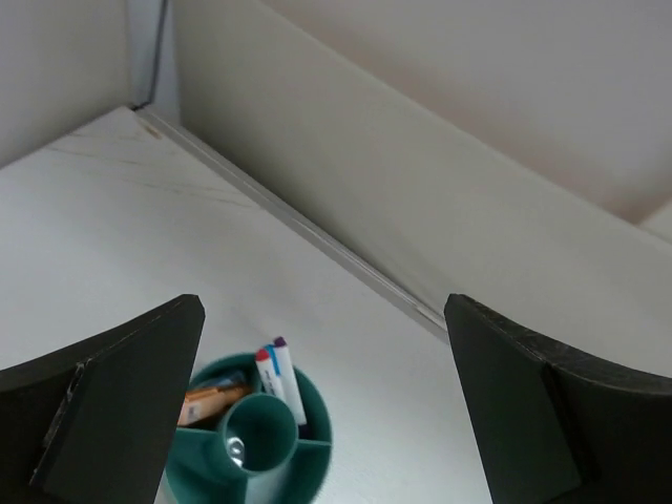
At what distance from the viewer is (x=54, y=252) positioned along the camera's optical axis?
44.9cm

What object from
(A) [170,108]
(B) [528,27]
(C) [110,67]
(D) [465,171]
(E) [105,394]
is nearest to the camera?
(E) [105,394]

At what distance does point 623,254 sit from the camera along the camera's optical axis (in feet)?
1.431

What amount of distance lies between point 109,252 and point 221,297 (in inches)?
5.41

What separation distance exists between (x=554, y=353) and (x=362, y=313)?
508 mm

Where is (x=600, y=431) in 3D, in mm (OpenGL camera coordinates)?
(41, -27, -64)

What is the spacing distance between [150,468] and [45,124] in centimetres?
55.6

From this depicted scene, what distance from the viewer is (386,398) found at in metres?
0.539

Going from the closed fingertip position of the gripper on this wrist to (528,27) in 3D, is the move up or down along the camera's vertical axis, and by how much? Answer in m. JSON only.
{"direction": "up", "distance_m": 0.217}

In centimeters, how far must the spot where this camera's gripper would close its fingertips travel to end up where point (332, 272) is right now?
45.7

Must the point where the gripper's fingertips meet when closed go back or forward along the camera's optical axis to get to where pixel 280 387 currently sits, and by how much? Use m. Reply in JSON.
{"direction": "forward", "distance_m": 0.234}

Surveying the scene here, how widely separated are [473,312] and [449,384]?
1.693 ft

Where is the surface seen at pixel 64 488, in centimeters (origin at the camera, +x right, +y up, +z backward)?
(-5.3, -4.4, -7.8)

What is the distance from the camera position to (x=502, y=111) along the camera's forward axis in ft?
1.345

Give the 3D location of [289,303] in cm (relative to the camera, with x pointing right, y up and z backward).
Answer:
(-6.6, -6.1, -54.7)

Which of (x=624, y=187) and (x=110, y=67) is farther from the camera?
(x=110, y=67)

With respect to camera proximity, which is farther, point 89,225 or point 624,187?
point 89,225

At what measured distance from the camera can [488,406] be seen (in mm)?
110

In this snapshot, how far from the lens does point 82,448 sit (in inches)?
3.19

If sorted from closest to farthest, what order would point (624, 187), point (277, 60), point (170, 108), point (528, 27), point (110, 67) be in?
point (528, 27) → point (624, 187) → point (277, 60) → point (110, 67) → point (170, 108)

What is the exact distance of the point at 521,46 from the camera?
0.367 m

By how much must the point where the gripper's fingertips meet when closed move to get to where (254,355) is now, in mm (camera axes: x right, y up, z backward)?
(-75, -77, -243)

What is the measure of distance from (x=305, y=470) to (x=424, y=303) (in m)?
0.354

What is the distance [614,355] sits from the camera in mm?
533

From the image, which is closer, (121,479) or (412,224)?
(121,479)

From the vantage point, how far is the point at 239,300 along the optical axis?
1.699ft

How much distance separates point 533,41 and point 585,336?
37.9 centimetres
